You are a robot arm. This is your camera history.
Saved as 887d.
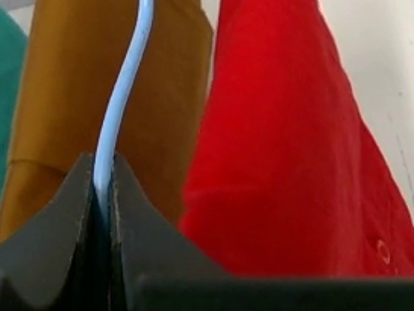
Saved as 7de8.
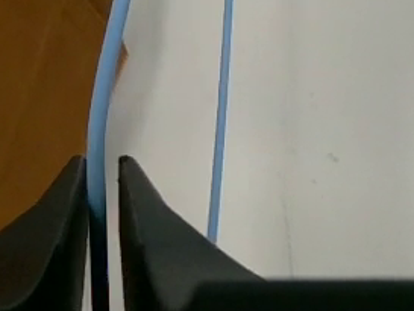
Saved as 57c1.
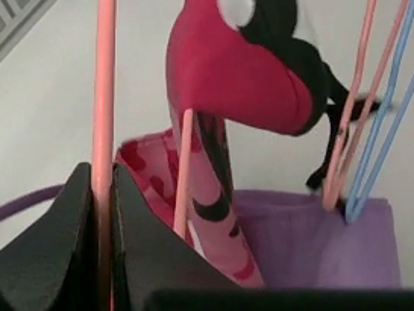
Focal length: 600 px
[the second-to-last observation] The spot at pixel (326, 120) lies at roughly fifty-five centimetres from the camera.
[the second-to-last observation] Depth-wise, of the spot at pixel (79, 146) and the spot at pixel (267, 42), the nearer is the spot at pixel (79, 146).
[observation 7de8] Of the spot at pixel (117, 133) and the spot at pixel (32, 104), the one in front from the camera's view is the spot at pixel (32, 104).
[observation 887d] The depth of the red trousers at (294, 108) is twenty-six centimetres.
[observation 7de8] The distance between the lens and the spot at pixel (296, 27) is fifty-eight centimetres.
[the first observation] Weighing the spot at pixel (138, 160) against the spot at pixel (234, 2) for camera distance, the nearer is the spot at pixel (234, 2).
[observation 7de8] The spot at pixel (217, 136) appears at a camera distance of fifty-four centimetres.
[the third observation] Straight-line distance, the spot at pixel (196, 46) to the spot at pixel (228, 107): three centimetres.
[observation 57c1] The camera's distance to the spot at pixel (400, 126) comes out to seventy centimetres.
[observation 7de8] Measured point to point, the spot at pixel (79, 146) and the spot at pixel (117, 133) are fourteen centimetres apart.
